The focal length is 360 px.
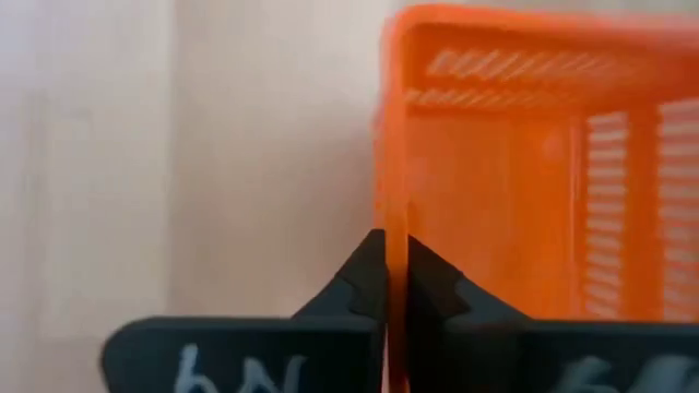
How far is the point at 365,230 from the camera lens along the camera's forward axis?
0.15 metres

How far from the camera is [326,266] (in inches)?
6.01

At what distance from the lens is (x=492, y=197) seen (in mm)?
168

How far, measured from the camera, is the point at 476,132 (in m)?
0.17

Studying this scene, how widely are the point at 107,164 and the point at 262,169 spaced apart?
6.1 cm

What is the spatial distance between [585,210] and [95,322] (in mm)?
226

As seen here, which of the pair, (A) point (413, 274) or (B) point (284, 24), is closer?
(A) point (413, 274)

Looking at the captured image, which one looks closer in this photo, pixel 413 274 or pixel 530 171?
pixel 413 274

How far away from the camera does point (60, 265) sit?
13.8cm

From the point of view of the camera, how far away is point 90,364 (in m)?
0.14

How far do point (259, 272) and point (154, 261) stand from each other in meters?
0.04

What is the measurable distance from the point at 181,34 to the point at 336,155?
80 millimetres

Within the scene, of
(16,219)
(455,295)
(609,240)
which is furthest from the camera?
(609,240)

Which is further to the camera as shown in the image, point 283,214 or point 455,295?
point 283,214

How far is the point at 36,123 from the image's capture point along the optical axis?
5.37 inches

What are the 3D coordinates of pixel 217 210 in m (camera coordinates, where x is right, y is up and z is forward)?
(-0.054, -0.005, 0.146)

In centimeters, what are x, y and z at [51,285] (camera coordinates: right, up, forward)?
(-11.7, -3.5, 13.8)

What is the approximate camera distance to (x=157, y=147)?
0.468 feet

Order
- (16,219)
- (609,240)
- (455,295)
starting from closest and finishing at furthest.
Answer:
1. (455,295)
2. (16,219)
3. (609,240)

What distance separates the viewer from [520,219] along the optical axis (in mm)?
171

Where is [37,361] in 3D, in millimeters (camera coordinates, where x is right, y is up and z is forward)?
(-121, -64, 137)

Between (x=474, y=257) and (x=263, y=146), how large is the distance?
109 mm

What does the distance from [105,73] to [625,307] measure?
24.9 cm
